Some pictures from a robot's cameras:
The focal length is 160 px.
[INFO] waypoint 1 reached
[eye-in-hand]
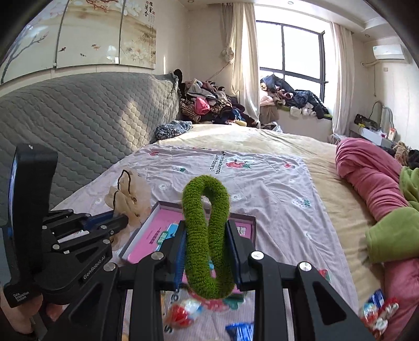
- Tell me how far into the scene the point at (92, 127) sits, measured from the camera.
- approx. 0.664 metres
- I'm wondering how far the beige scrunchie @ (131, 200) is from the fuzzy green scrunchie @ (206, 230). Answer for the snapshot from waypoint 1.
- approx. 0.135 metres
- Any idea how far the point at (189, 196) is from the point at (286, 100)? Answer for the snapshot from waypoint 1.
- approx. 2.843 metres
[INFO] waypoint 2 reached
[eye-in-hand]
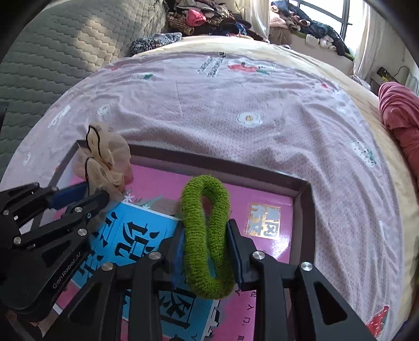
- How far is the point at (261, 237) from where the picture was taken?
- approx. 0.134 metres
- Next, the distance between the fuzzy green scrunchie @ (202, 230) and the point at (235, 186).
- approx. 0.070 metres
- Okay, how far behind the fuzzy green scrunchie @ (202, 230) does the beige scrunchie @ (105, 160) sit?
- approx. 0.035 metres
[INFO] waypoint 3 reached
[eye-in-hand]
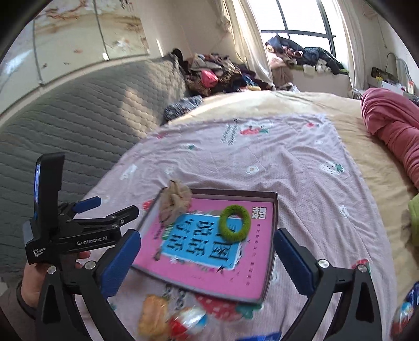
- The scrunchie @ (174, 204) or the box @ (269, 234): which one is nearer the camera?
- the box
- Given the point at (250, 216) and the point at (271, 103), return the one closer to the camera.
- the point at (250, 216)
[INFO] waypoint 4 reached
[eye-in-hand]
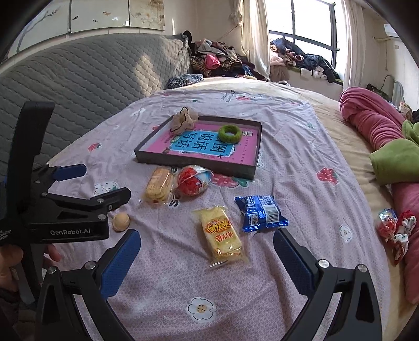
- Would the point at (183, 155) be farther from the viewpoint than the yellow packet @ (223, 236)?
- yes
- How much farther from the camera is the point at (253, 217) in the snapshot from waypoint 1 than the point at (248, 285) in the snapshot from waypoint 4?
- 0.262 metres
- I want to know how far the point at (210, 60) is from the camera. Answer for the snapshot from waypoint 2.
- approx. 0.367 metres
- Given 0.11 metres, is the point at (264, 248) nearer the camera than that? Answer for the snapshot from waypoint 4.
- no
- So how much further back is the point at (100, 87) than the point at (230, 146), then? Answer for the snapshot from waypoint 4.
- approx. 0.210 metres
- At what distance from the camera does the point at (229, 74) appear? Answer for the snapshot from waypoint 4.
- approx. 1.552 metres
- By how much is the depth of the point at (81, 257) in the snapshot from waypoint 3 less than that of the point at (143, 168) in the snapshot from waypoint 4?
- 0.220 metres
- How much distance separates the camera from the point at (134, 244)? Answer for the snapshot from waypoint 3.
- approx. 0.102 metres
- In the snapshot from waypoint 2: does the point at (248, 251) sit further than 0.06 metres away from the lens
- yes
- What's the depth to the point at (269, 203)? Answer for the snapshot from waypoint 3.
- approx. 0.337 metres
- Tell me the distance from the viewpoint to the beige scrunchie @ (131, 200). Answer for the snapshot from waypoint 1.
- approx. 0.195 metres
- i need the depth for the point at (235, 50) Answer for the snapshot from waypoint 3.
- approx. 1.679 metres
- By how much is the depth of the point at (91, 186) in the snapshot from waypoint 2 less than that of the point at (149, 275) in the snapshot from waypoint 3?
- 0.154 metres
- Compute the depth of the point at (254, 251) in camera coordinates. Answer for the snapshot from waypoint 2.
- approx. 0.076 metres
